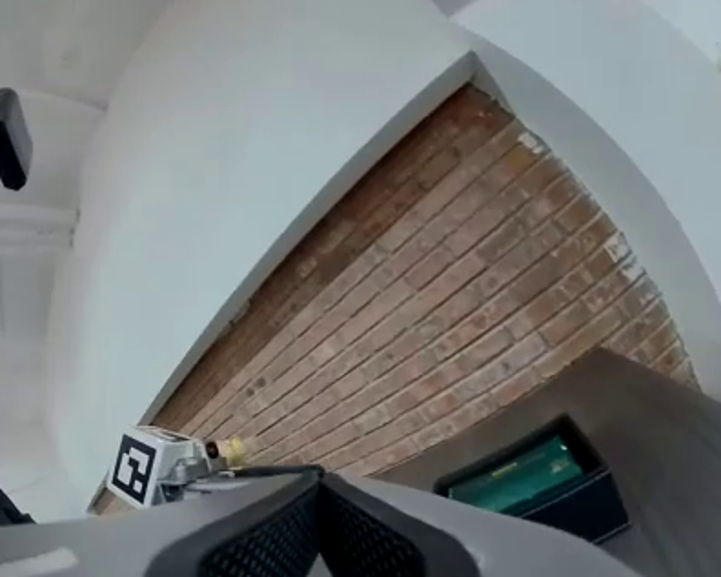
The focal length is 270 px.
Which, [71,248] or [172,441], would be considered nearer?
[172,441]

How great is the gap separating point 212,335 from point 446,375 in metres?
0.733

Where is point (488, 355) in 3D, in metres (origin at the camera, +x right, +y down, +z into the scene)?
(0.308, 0.150, 0.622)

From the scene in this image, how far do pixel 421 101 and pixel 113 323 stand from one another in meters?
1.489

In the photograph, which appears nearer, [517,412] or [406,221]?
[517,412]

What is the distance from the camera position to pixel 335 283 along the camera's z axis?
764mm

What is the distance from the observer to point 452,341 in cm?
65.4

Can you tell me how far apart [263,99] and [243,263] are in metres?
0.474

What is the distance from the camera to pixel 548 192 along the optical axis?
589mm

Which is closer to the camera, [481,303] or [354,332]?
[481,303]

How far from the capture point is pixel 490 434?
21.01 inches

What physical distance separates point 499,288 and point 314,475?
2.088 feet

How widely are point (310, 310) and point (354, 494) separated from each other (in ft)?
2.386

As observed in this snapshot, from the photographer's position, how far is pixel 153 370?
0.885m

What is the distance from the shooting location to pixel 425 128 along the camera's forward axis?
2.248 ft

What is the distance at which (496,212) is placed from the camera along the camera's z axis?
63.0 centimetres

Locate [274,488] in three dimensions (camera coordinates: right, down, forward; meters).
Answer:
(-0.029, 0.070, 0.077)

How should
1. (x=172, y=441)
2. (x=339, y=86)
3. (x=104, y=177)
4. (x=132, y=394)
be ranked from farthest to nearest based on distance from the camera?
(x=104, y=177) > (x=132, y=394) > (x=339, y=86) > (x=172, y=441)

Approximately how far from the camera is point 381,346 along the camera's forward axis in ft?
2.344

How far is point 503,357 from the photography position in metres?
0.611

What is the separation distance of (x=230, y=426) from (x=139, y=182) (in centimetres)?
108.5

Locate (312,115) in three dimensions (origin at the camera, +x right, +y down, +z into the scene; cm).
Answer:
(-10.7, -43.2, 64.4)

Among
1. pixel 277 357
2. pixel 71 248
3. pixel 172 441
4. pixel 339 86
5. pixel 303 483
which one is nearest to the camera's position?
pixel 303 483
